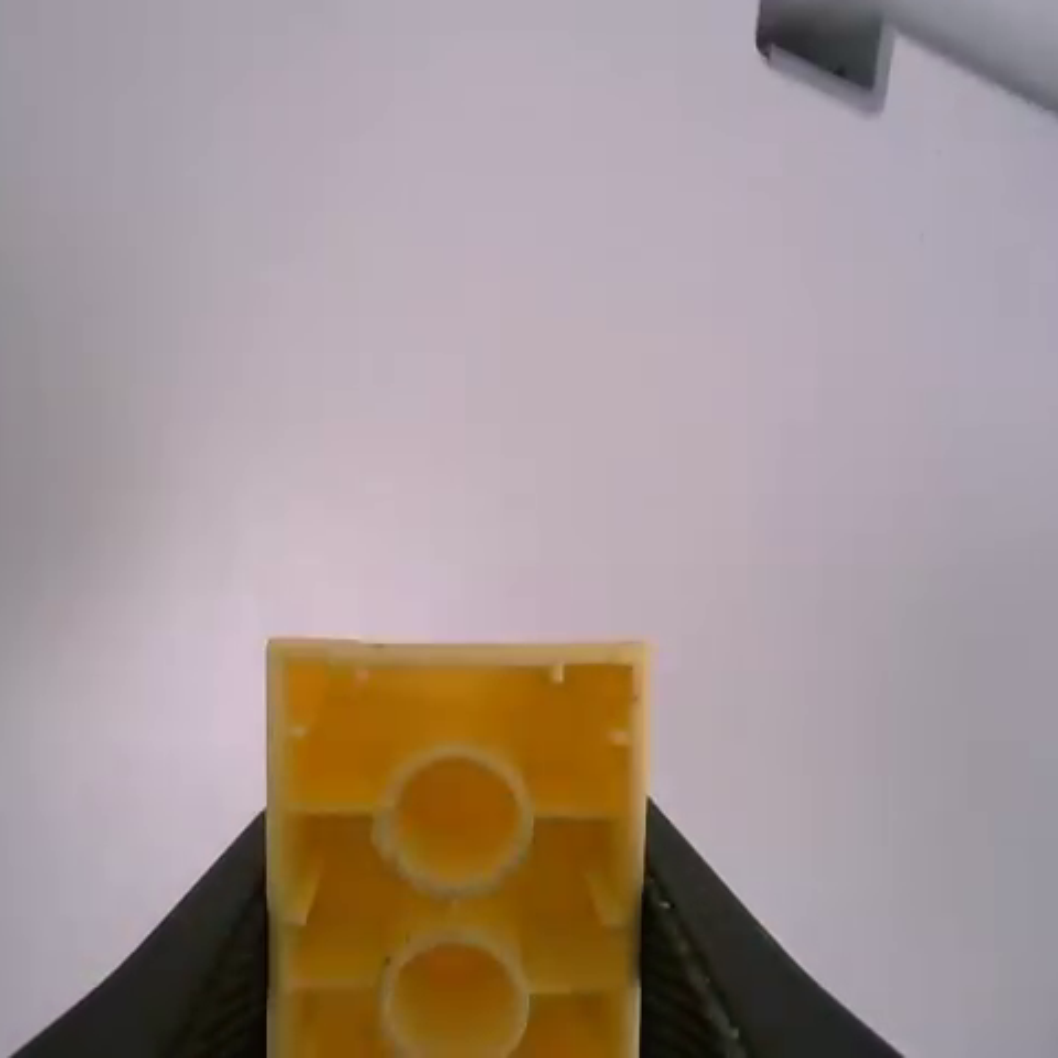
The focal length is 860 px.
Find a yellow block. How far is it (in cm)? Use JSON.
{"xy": [457, 871], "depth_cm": 6.6}
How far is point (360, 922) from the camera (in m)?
0.068
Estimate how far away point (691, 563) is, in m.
0.294
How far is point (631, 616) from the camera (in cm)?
28.4
